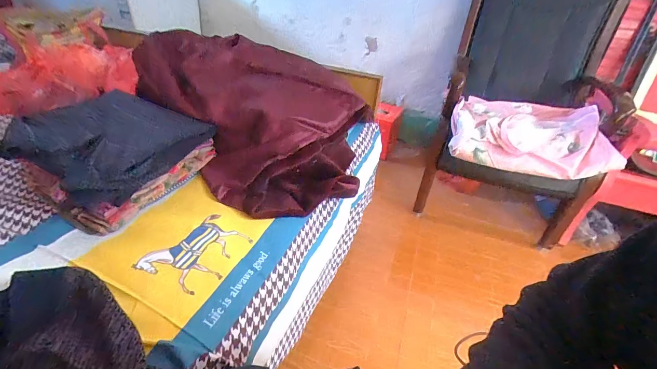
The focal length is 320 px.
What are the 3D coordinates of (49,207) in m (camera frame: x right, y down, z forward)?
(-0.550, 0.045, 0.623)

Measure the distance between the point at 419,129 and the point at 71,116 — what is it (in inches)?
61.68

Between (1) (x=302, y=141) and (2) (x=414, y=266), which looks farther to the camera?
(2) (x=414, y=266)

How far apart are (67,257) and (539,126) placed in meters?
1.409

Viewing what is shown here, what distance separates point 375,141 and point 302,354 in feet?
2.272

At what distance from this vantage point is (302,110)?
0.817 metres

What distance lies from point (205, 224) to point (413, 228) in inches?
40.74

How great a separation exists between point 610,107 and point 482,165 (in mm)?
622

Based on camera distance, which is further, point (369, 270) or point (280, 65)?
point (369, 270)

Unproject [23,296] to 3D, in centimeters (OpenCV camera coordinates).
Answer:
(-39.9, 14.7, 41.4)

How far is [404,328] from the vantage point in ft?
3.415

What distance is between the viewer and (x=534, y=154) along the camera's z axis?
105.6 centimetres

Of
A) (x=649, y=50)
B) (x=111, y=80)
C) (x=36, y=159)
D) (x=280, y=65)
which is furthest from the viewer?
(x=649, y=50)

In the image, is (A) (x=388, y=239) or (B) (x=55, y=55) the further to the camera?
(A) (x=388, y=239)

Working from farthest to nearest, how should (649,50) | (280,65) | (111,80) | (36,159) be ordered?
(649,50)
(111,80)
(280,65)
(36,159)

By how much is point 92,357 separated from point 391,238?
3.695ft

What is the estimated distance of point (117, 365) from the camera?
38.9 centimetres

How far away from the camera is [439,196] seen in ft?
5.186

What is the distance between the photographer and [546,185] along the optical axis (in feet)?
3.530

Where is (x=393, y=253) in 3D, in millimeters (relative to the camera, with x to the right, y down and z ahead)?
(266, 284, 1306)

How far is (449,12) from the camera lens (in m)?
1.549

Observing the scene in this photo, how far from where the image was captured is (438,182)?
5.291 feet

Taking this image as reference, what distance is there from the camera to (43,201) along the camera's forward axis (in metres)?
0.633
